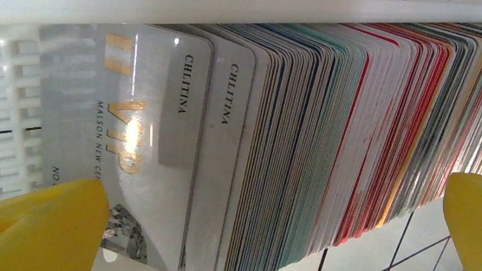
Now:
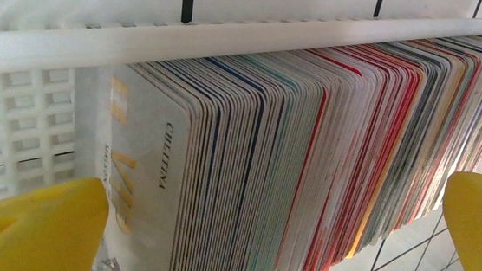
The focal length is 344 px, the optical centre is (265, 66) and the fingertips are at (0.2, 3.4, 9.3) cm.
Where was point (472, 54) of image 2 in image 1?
out of view
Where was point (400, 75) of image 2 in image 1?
[431, 49]
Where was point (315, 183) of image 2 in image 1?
[355, 144]
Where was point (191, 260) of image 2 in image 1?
[248, 203]
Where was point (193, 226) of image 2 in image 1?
[254, 166]
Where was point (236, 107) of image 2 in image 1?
[297, 61]
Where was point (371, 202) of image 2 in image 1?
[402, 170]
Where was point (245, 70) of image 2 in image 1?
[298, 36]
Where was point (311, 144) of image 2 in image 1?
[354, 104]
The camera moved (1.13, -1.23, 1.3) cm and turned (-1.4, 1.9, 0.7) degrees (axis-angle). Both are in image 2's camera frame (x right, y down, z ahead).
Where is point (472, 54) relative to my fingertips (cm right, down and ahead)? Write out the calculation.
In image 1: out of view, so can't triangulate
Estimated depth ~ 13.0 cm
Right of the camera = (x - centre x) * depth / focal length = (472 - 265) * 13.0 / 344 = 7.8 cm
Down from the camera = (y - centre y) * depth / focal length = (54 - 66) * 13.0 / 344 = -0.5 cm
From the fingertips = (right, down, depth) - fingertips = (7.8, -0.5, 13.0) - (0.2, 3.4, 9.3) = (7.6, -3.9, 3.7) cm
Would closing now pinch that exact spot? no
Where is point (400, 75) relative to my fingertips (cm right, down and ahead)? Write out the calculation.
In image 1: (431, 49)
Lens distortion: small
Corrected for the turn = (431, 49) rotated by (1.4, -1.9, -0.7) degrees = (417, 39)
Parallax in y = 39 - 75 = -36 px
Pixels from centre = 39 - 66 = -27 px
Depth = (focal length * move down - pixels from centre * move ahead) / parallax = (344 * (-1.23) - (-27) * 1.3) / (-36) = (-423.12 - (-35.1)) / (-36) = -388.02 / (-36) = 10.8 cm
Right of the camera = (x - centre x) * depth / focal length = (400 - 265) * 10.8 / 344 = 4.2 cm
Down from the camera = (y - centre y) * depth / focal length = (75 - 66) * 10.8 / 344 = 0.3 cm
From the fingertips = (right, down, depth) - fingertips = (4.2, 0.3, 10.8) - (0.2, 3.4, 9.3) = (4.0, -3.1, 1.5) cm
Would closing now pinch that exact spot? no
